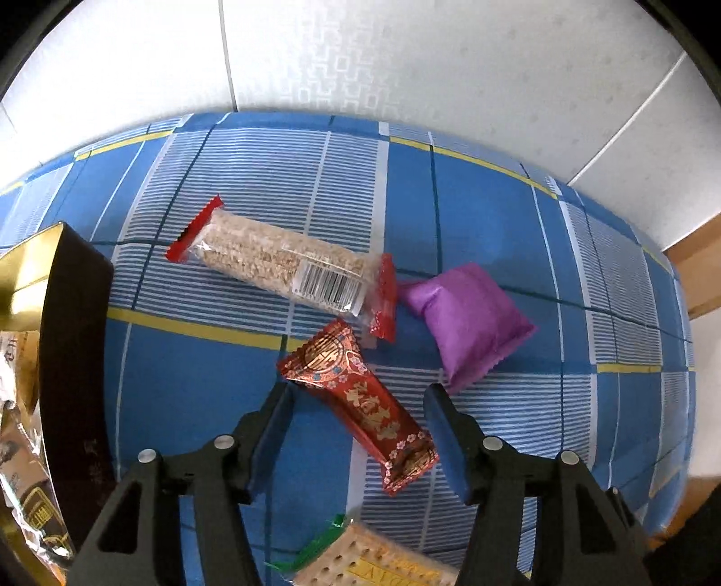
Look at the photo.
what is distance of the red-and-gold snack packet @ (365,401) to the camera
If something is missing from the image, reply "skip".
113 mm
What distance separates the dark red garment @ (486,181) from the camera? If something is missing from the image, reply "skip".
skip
Point to a desk, then give the depth in millimeters. If something is missing from the image, reply "skip".
(189,383), 123 mm
quick check: point (194,468) or point (449,121) closer to cam?
point (194,468)
